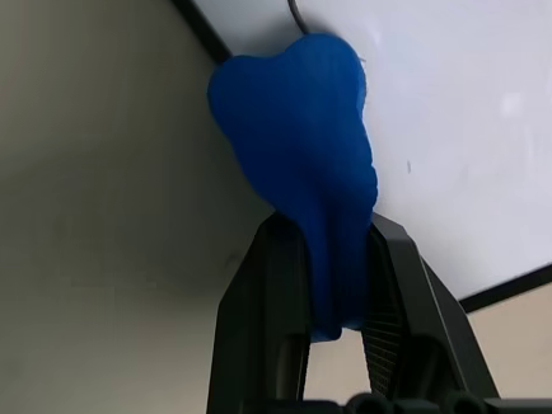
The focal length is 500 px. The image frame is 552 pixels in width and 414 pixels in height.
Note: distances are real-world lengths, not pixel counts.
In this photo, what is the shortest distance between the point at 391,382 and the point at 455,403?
0.086 feet

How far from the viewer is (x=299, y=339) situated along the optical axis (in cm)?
8.6

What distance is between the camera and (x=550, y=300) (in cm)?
13.8

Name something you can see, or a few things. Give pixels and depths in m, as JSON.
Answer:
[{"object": "blue eraser", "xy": [300, 125], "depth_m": 0.111}]

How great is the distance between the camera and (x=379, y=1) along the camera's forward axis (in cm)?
11.9

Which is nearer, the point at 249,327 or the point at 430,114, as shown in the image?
the point at 249,327

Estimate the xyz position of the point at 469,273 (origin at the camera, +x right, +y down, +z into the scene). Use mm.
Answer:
(56, 19, 140)

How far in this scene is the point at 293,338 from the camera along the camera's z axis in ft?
0.280

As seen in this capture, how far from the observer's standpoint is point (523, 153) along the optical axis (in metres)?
0.127

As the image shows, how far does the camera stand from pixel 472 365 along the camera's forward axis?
82 mm

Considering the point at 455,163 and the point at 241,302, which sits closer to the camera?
the point at 241,302

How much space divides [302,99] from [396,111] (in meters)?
0.030

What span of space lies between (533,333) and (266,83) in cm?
10.5

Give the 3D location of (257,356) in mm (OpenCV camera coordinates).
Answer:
(-3, 24, 81)

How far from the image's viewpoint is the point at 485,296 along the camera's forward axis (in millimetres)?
140

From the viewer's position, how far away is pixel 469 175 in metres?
0.131

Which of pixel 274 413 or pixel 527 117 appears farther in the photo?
pixel 527 117
